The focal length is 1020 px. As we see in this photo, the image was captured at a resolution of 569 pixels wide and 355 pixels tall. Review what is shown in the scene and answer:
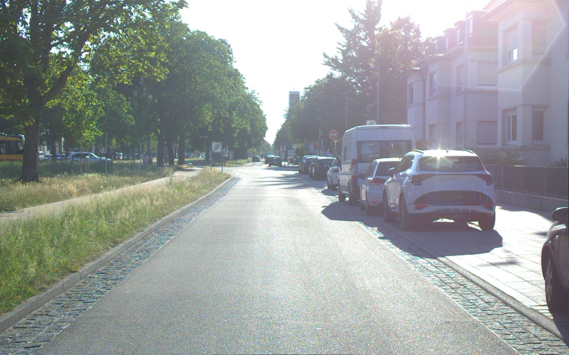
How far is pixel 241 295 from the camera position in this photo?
1102cm

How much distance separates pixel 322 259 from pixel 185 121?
61.1 metres

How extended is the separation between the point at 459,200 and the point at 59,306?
11063 millimetres

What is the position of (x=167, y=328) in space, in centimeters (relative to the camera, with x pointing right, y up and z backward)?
(-101, -136, -896)

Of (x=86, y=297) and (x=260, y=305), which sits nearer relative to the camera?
(x=260, y=305)

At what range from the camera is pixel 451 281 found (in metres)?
12.9

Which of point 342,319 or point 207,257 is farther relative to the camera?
point 207,257

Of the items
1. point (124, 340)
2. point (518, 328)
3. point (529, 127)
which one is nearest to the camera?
point (124, 340)

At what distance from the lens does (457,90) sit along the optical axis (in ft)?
187

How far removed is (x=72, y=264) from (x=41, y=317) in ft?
10.2

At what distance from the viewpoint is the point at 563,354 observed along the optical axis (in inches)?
325

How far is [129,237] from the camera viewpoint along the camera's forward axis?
56.5ft

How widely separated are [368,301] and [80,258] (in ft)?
14.2

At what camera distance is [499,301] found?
1112cm

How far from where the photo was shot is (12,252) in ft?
39.1

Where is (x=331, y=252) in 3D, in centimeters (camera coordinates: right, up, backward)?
(77, -122, -1598)

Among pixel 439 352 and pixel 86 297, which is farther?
pixel 86 297

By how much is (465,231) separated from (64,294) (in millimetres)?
11316

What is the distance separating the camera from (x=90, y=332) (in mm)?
8789

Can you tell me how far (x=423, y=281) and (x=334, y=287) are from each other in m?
1.45

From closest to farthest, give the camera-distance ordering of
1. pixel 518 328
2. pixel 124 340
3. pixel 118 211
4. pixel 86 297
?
pixel 124 340 < pixel 518 328 < pixel 86 297 < pixel 118 211

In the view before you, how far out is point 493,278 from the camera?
12907 millimetres

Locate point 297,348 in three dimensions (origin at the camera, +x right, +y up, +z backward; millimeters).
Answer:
(121, -1384, -8070)
